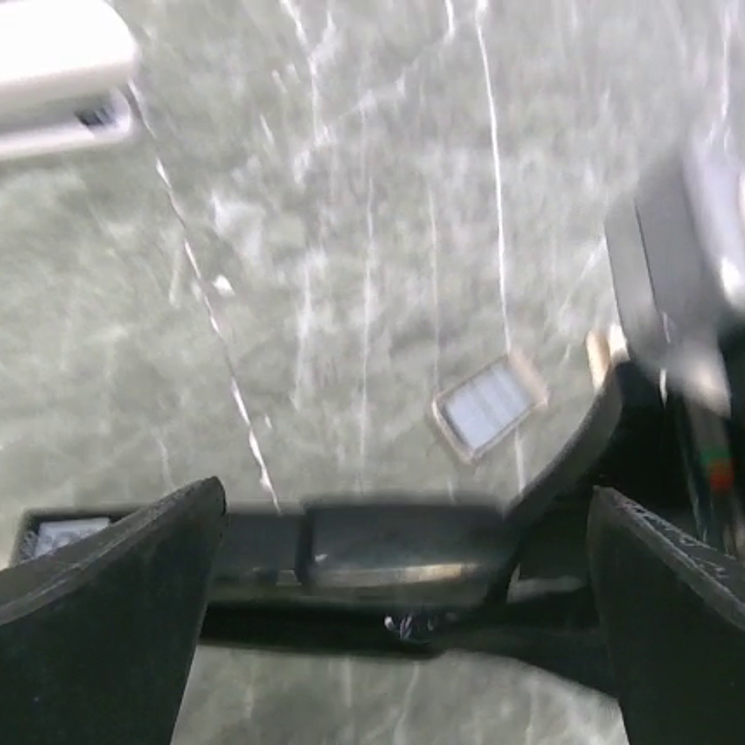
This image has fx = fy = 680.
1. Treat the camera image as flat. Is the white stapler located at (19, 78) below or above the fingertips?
The white stapler located at (19, 78) appears above the fingertips in the camera image.
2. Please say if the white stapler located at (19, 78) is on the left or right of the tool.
Left.
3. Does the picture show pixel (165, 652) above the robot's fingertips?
No.
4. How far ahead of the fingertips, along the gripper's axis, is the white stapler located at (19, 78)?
Looks like 14.9cm.
